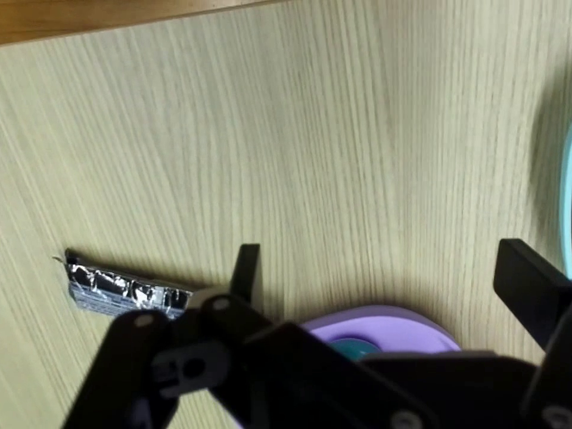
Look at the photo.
Input: How much distance lies between the candy bar at pixel <120, 292> and the spot at pixel <124, 188>, point to point? (Unit: centimeters) A rough figure will do. Spell it out.
Output: eight centimetres
Input: How much distance lies between the spot at pixel <150, 254> and the spot at pixel <551, 218>, point to point? (Unit: centimeters) A rough figure will do. Spell it out.
Output: twenty-seven centimetres
Input: How much distance lies between the spot at pixel <199, 227> and the spot at pixel <482, 105>, point to point? (Unit: centimeters) A rough figure will do. Spell it out.
Output: twenty centimetres
Input: How much distance lies between the spot at pixel <336, 212> and the spot at pixel <83, 274>, point to point? (Unit: centimeters) A rough figure will do. Spell it out.
Output: nineteen centimetres
